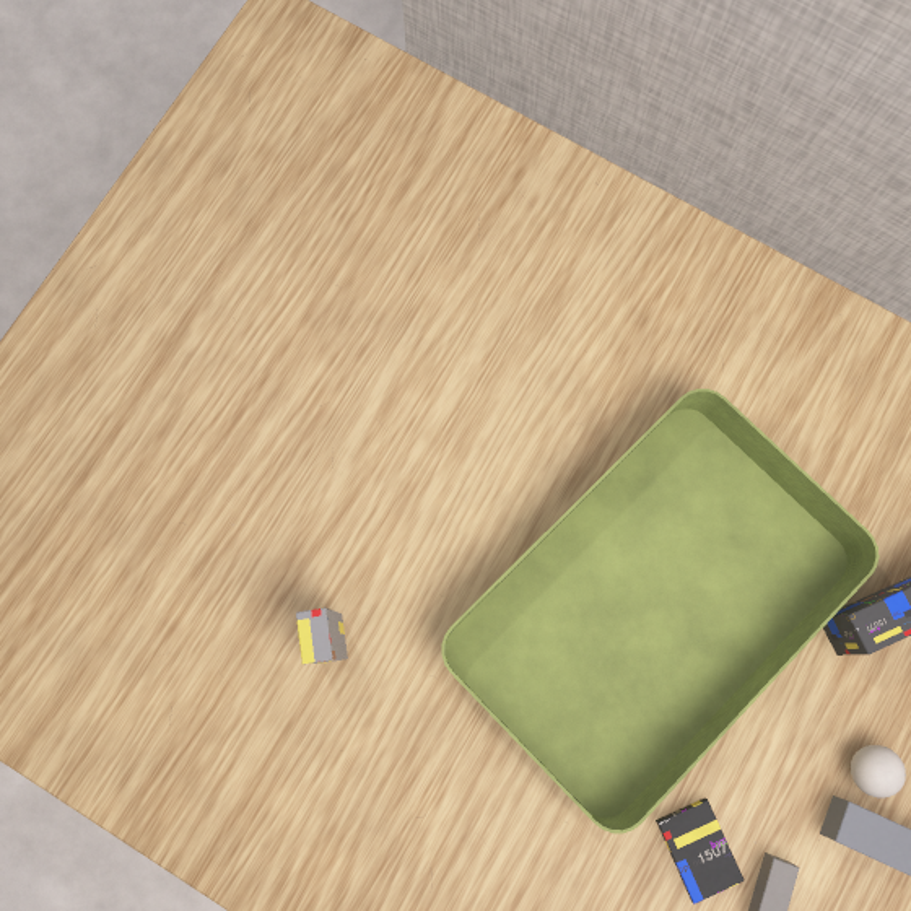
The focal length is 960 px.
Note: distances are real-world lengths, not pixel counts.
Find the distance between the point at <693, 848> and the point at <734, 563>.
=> 9.7 inches
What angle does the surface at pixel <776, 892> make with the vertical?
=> 90°
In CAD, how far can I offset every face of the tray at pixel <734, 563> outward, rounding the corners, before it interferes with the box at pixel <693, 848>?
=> 0.9 inches
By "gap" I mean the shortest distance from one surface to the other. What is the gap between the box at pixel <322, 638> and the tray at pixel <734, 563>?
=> 3.3 inches
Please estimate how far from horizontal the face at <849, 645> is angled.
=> 90°
